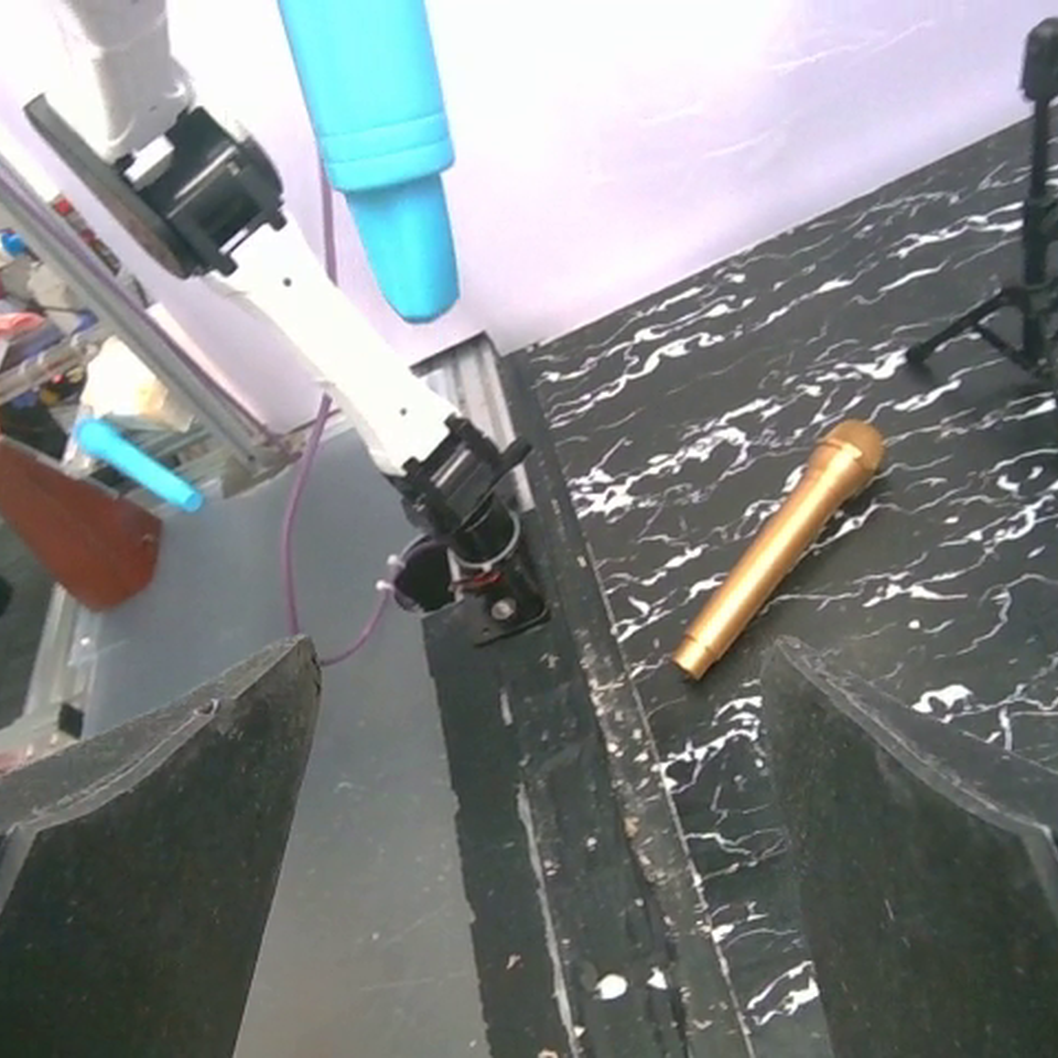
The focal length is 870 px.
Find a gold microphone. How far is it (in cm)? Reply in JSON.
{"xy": [845, 461], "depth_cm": 63.6}
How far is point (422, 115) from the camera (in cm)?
19.2
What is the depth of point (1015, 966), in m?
0.07
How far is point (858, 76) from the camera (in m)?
0.84
